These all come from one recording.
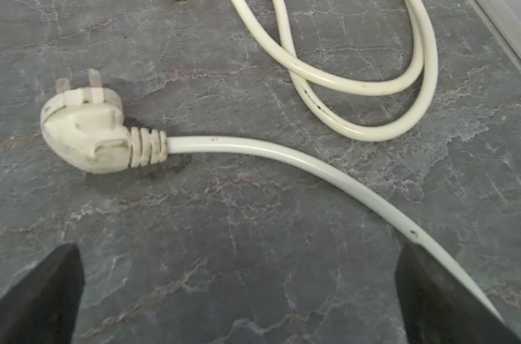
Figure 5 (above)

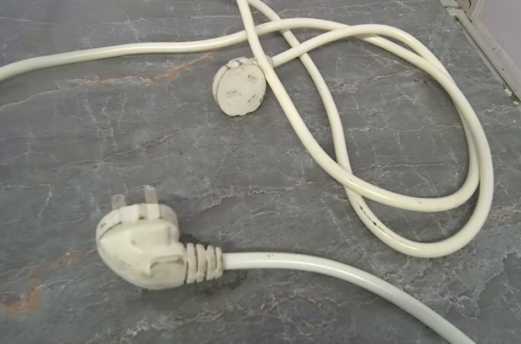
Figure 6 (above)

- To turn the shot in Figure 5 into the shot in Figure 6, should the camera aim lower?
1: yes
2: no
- 2
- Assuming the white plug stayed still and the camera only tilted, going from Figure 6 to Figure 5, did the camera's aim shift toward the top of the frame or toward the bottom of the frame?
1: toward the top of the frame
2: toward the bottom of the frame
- 2
